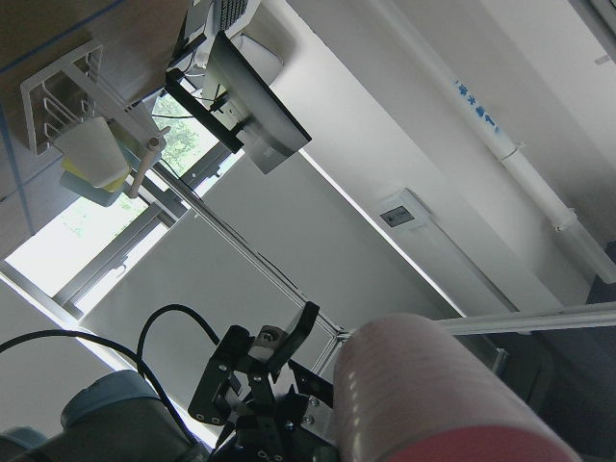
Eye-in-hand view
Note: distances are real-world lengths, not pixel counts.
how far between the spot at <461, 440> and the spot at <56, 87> approximately 74.3 cm
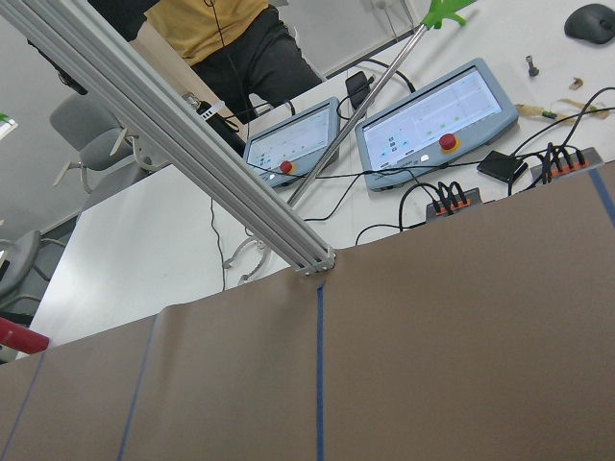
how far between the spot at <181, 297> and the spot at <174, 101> approximately 78.9 cm
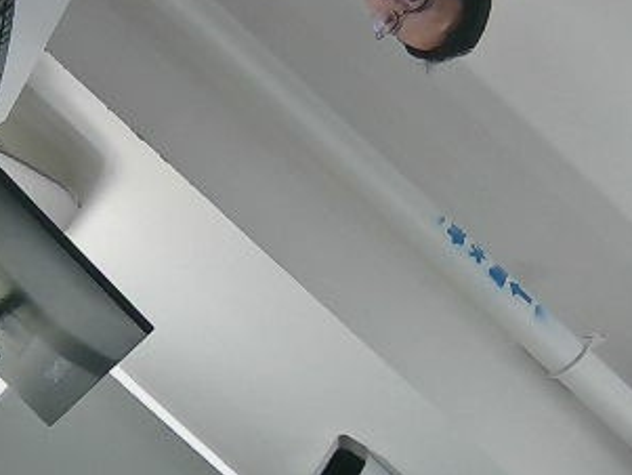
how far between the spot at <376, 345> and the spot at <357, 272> approximately 20.3 cm
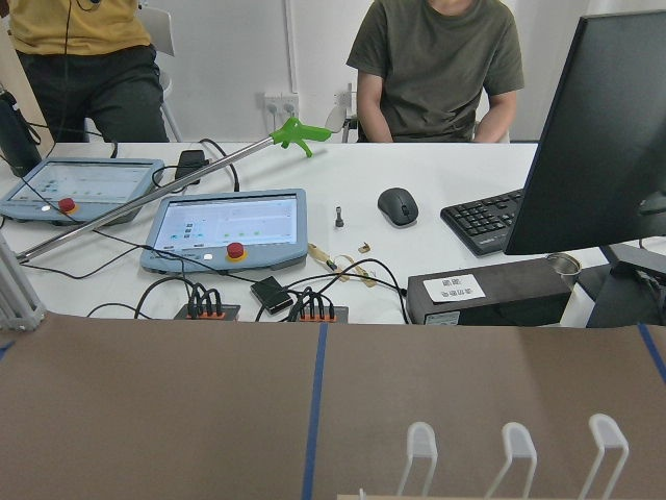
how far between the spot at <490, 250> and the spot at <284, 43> approximately 175.2 cm
